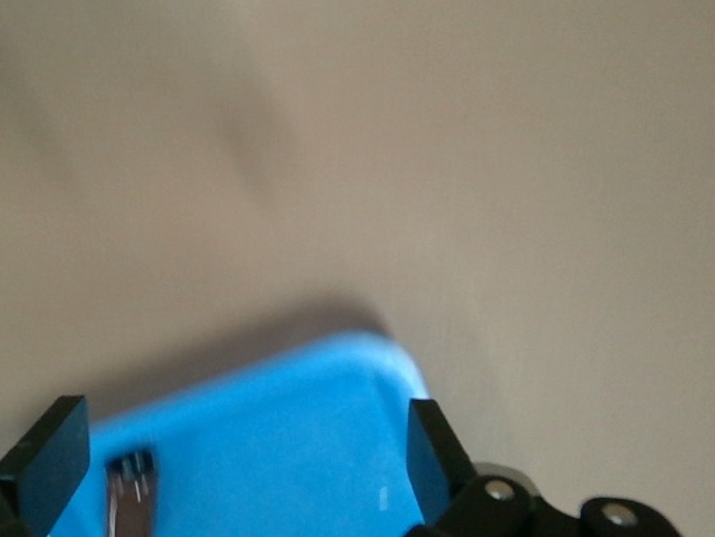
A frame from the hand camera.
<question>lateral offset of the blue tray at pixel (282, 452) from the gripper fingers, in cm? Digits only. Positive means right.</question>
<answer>+1.0</answer>
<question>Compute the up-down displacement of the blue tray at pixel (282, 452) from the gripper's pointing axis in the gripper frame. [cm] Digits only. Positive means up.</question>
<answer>-7.8</answer>
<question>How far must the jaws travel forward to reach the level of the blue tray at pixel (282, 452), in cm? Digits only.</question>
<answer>13.3</answer>
